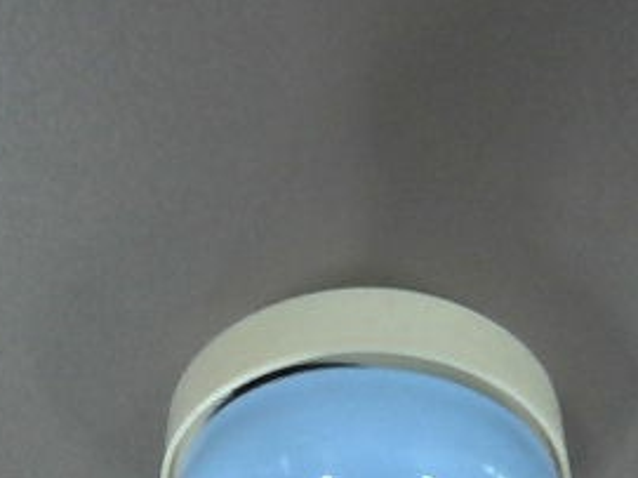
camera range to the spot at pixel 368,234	17.3 centimeters
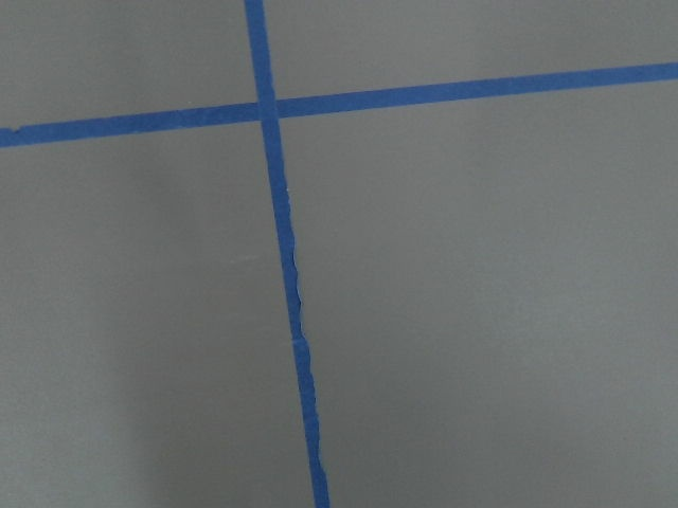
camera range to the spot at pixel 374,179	29.4 centimeters
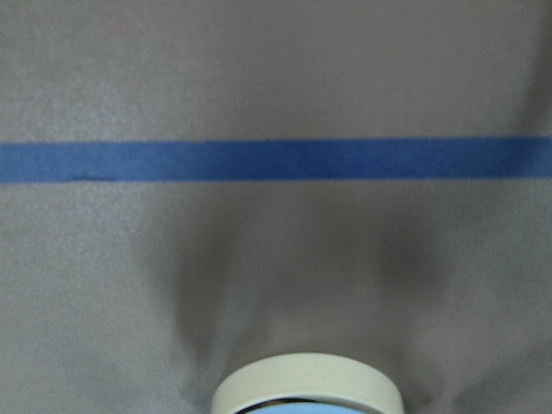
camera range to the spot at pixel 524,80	8.8 centimeters
